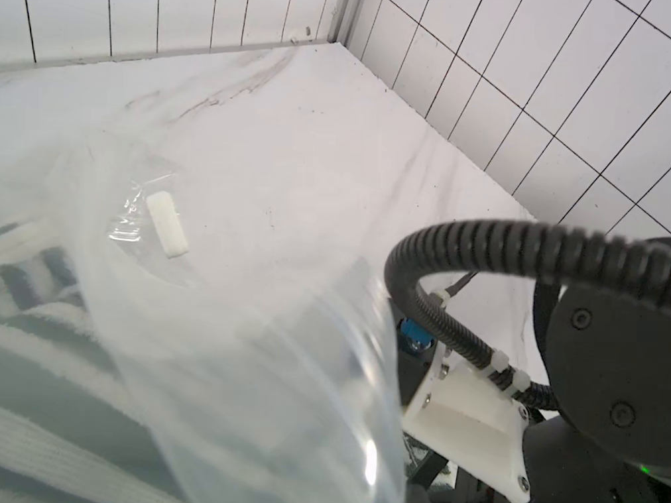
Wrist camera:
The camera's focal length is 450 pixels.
The spot at [347, 68] lies at roughly 70.3 centimetres from the camera.
The distance between the camera and the spot at [510, 112] comes out to 62.7 centimetres.
Looking through the camera, the spot at [595, 162] is about 57.2 centimetres away.
The range from the camera to the spot at [560, 114] is 58.2 centimetres.
The estimated depth of the spot at [500, 212] from the camera is 59.7 centimetres.
From where the picture was taken, the spot at [429, 154] is about 62.7 centimetres away.
